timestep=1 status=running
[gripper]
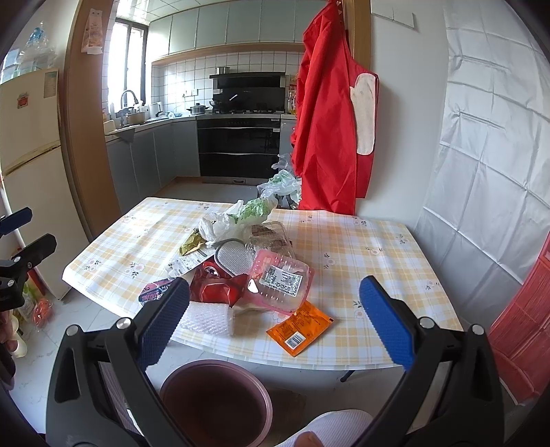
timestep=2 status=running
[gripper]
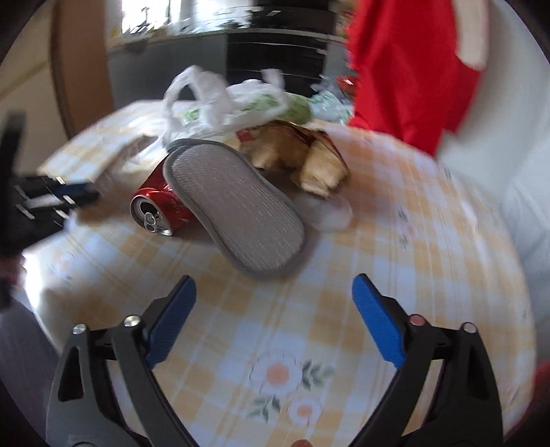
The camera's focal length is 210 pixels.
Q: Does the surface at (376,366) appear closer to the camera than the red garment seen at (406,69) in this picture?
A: Yes
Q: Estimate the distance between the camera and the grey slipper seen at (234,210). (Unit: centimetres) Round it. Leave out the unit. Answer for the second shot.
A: 18
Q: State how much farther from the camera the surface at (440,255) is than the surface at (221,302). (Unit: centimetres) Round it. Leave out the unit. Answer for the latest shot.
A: 5
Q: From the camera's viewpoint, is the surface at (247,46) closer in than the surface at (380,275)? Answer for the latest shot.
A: No
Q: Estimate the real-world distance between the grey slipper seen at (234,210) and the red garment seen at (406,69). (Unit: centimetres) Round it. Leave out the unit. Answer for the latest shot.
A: 43
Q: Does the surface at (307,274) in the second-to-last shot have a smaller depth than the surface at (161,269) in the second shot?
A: No
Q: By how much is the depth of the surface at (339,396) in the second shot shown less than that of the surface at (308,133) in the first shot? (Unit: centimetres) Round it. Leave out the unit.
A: 58
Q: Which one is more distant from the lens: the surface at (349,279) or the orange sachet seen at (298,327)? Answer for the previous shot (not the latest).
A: surface at (349,279)
